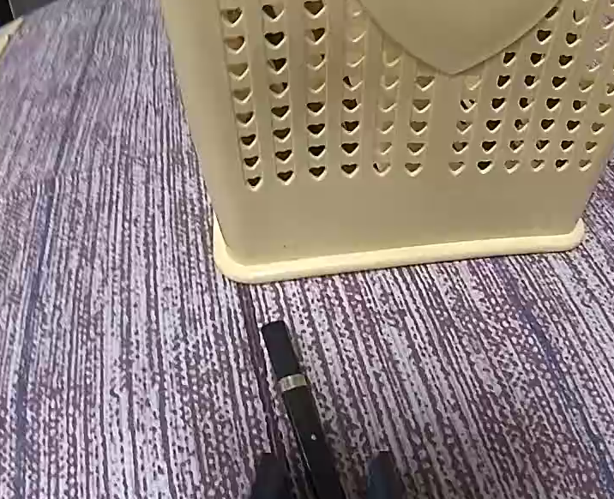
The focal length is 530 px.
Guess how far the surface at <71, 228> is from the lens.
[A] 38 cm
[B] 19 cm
[B]
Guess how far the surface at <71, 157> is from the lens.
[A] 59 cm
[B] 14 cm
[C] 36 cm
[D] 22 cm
[D]
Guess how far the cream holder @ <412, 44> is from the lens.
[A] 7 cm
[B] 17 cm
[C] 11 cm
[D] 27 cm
[C]
